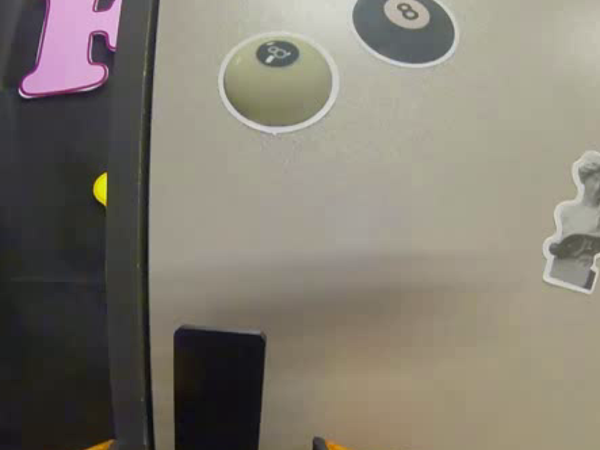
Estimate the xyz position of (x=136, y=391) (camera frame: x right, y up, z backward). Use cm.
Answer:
(-6.7, -7.9, -15.9)

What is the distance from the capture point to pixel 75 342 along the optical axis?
0.582m

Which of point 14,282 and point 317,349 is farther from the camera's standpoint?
point 14,282

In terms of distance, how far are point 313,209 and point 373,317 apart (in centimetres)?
5.2

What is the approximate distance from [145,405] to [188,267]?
71 mm

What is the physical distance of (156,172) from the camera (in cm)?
16.6

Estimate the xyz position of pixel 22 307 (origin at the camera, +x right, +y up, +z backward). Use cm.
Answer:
(-42.5, -13.7, -55.6)

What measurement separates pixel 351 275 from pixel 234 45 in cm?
11.6

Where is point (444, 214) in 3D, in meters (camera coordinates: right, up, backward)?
(0.056, 0.005, -0.161)

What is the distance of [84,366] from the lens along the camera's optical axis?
1.923 feet

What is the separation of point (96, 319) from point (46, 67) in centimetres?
49.2

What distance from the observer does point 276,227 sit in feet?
0.537

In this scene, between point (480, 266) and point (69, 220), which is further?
point (69, 220)

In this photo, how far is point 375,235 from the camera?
162mm

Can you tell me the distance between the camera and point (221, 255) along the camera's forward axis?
16.4 centimetres

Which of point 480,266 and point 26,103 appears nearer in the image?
point 480,266

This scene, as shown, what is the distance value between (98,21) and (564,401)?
0.832 metres

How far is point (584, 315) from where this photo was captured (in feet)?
0.516

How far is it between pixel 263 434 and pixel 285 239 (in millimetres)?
93

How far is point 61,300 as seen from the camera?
57.7 centimetres

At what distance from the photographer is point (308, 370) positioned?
0.533 feet
